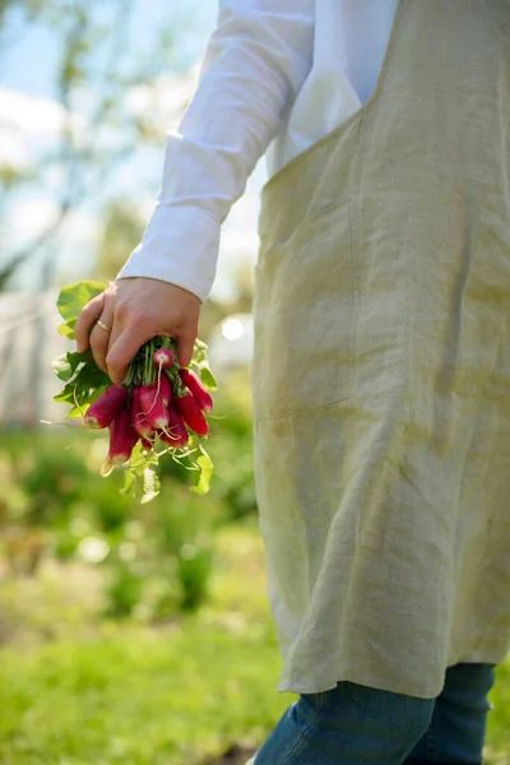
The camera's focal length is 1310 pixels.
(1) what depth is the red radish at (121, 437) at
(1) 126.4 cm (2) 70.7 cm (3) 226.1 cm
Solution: 1
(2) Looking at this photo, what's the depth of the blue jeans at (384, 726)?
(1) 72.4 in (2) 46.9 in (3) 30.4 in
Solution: 2
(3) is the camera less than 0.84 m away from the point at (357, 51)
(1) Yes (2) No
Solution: 2
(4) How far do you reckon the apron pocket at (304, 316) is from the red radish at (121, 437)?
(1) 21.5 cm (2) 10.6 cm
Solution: 1
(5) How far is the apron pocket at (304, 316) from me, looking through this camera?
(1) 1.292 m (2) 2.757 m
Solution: 1
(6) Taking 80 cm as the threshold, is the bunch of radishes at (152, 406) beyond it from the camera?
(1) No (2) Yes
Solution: 2
